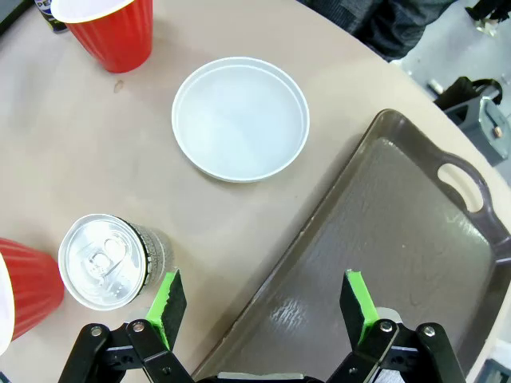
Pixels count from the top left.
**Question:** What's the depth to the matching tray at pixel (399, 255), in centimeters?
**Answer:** 27.2 cm

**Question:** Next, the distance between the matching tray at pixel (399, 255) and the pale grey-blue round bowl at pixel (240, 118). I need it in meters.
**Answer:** 0.213 m

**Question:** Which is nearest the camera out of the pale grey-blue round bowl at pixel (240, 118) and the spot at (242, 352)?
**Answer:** the spot at (242, 352)

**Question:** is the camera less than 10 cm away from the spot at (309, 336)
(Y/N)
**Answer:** N

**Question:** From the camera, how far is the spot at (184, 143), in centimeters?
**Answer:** 24.0 cm

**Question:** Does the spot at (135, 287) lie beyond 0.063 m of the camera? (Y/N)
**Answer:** Y

